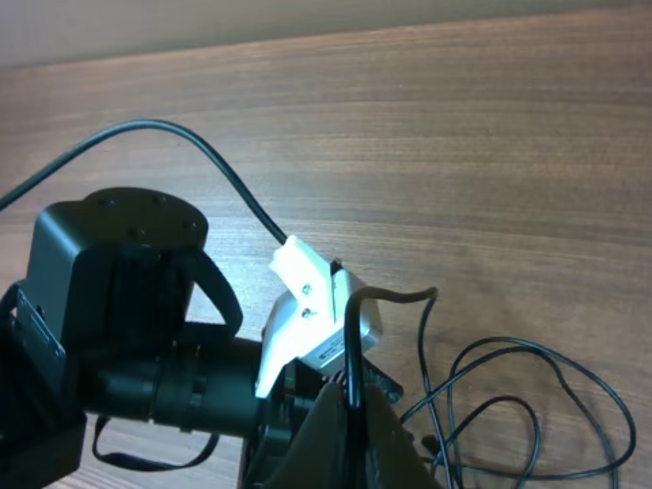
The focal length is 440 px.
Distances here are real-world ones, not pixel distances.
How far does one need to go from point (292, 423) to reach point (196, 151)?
38.7 centimetres

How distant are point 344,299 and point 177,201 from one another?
0.327 feet

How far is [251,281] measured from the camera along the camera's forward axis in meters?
0.45

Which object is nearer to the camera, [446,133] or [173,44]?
[446,133]

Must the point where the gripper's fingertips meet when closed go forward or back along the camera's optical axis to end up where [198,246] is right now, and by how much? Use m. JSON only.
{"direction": "forward", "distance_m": 0.120}

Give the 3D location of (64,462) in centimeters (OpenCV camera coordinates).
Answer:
(-11.9, 10.0, 20.8)

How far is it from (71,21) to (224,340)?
1.849 feet

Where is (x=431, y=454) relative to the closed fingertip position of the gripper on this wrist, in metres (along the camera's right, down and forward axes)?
(0.077, 0.129, 0.243)

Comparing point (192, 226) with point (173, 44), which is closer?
point (192, 226)

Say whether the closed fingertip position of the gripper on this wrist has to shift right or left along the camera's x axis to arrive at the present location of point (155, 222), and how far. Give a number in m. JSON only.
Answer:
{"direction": "left", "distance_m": 0.085}

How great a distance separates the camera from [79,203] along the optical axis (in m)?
0.20

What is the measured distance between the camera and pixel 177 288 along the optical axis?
0.22 metres

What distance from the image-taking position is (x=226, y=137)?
51.8 centimetres

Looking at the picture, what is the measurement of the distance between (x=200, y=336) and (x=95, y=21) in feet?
1.75

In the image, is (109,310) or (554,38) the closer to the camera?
(109,310)

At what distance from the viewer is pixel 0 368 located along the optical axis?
0.20 metres

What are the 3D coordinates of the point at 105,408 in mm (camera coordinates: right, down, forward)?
(-111, 83, 230)

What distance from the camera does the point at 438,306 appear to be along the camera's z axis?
0.37 metres

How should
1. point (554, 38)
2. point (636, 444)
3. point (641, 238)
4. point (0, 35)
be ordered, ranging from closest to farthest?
point (636, 444) < point (641, 238) < point (554, 38) < point (0, 35)

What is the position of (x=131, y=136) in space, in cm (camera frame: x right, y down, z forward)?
(-24.8, -13.8, 57.7)

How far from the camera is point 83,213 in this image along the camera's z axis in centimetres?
19.6

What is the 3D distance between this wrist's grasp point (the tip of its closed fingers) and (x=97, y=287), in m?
0.15

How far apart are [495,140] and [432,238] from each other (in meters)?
0.11

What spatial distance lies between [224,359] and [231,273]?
0.22 metres

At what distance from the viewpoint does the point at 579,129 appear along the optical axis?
0.37 m

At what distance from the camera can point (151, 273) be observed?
207 mm

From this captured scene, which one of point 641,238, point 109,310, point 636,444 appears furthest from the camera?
point 641,238
